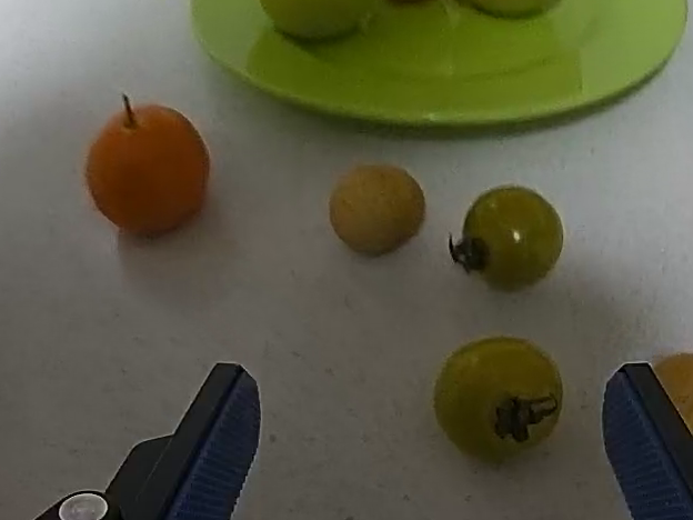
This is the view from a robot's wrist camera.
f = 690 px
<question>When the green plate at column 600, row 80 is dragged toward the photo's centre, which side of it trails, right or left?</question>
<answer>right</answer>
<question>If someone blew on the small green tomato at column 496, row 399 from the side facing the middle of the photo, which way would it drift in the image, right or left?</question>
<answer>right</answer>
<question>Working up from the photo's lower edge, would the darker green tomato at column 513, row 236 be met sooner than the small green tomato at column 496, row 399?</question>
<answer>no</answer>
